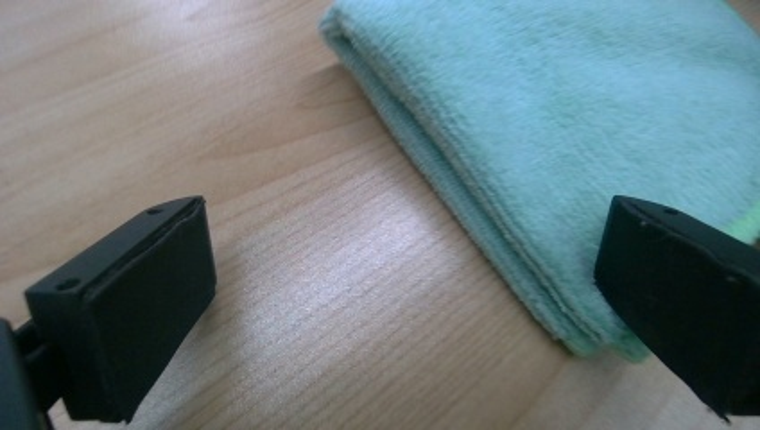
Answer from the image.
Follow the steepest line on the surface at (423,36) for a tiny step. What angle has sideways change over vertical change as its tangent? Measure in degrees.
76°
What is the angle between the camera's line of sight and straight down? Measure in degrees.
25°
